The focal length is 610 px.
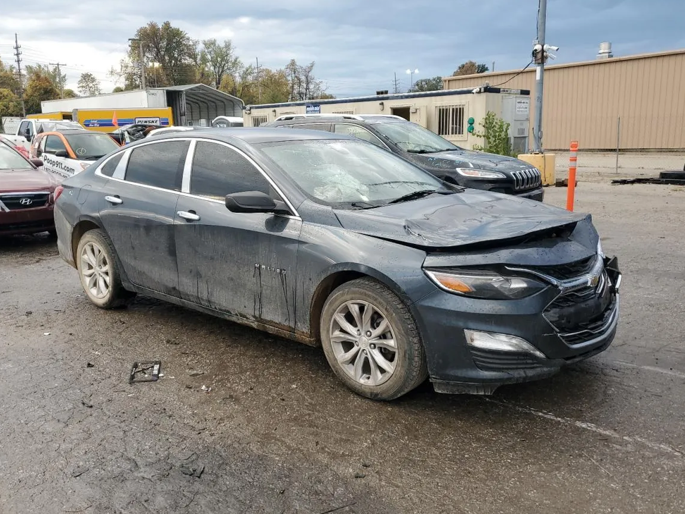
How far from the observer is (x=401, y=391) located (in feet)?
11.7

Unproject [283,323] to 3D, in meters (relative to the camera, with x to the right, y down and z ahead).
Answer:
(-0.40, 0.44, 4.12)

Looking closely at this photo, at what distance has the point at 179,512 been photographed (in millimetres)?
2741

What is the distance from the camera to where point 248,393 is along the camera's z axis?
3.93m

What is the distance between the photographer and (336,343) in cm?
384

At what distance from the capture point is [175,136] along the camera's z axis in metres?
5.12

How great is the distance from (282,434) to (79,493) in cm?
104

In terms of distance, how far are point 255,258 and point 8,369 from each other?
1975 millimetres

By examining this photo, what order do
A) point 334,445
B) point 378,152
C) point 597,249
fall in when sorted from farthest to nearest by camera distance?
point 378,152
point 597,249
point 334,445

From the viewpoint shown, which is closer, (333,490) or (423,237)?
(333,490)

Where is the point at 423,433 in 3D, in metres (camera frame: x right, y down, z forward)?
(0.44, 0.97, 3.37)

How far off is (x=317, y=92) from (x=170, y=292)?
75.9m

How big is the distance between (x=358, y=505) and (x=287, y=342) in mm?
2164

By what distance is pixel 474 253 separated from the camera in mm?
3362

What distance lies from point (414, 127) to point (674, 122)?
22.9 meters

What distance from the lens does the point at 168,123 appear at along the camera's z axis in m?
30.4

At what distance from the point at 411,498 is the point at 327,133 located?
3.27 metres

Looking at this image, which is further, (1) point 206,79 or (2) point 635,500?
(1) point 206,79

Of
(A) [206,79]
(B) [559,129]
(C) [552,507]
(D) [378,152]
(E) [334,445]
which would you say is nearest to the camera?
(C) [552,507]

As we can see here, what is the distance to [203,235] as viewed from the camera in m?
4.53

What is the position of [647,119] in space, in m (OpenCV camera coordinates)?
(14.70, -6.65, 29.26)

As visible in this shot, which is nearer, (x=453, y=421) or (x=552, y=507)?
(x=552, y=507)

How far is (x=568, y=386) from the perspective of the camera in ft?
12.7
